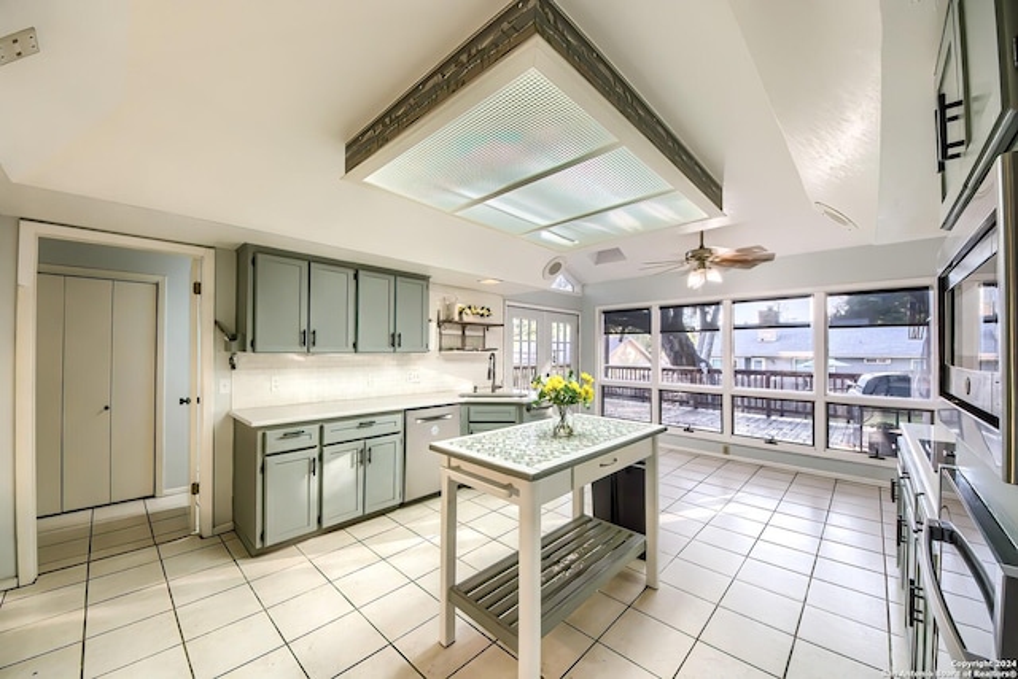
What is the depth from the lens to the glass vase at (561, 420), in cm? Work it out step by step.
Edges: (563, 404), (562, 437)
Physical size across the line of sight ≈ 20.2 cm
Apparent size = √((563 − 562)² + (437 − 404)²) = 33 px
Focal length ≈ 390 px
Distance = focal length × physical size / apparent size = 390 × 20.2 / 33 = 238.7 cm
